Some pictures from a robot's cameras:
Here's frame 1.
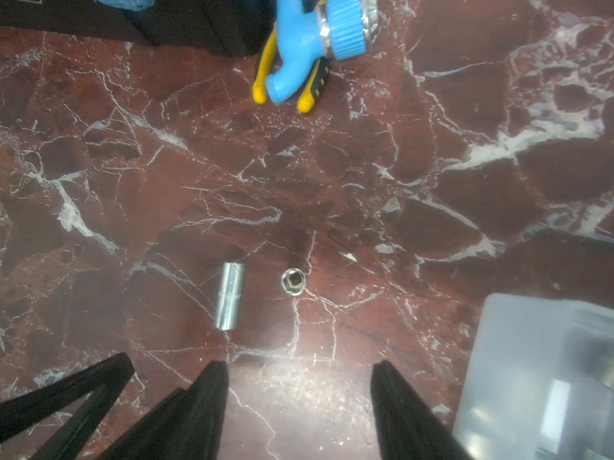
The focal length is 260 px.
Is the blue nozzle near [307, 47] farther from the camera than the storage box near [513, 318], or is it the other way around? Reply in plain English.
The blue nozzle is the farther one.

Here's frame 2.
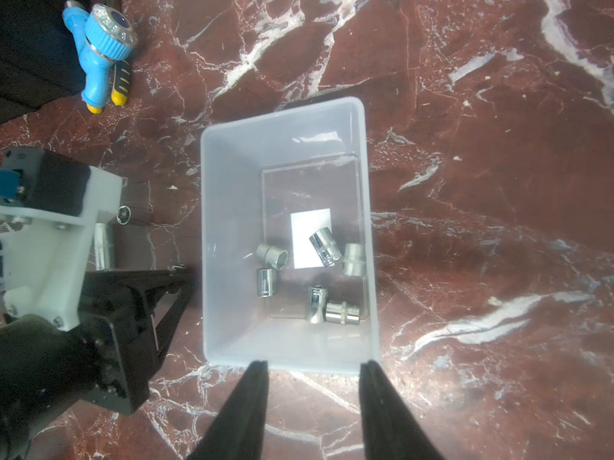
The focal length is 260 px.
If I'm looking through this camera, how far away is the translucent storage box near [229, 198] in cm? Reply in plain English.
The translucent storage box near [229, 198] sits about 19.6cm away.

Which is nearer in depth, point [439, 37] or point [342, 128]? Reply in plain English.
I'd say point [342, 128].

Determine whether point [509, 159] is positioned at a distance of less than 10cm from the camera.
No

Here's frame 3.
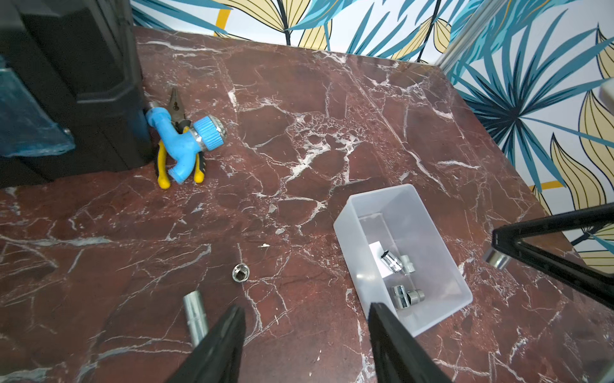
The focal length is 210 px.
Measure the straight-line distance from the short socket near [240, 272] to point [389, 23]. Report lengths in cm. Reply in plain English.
Best guess: 65.4cm.

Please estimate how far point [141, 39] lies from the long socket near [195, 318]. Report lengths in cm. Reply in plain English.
I'd say 43.0cm.

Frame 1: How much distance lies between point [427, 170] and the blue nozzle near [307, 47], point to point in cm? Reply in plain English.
Looks like 12.3cm.

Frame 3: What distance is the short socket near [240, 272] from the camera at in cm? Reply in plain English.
I'd estimate 24.8cm.

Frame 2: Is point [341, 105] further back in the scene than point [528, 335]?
No

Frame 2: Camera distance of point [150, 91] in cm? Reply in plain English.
About 28.9cm.

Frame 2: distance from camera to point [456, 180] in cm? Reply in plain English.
Maybe 19.5cm.

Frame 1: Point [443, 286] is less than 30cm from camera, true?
Yes

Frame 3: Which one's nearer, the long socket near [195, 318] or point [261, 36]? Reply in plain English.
The closer one is the long socket near [195, 318].

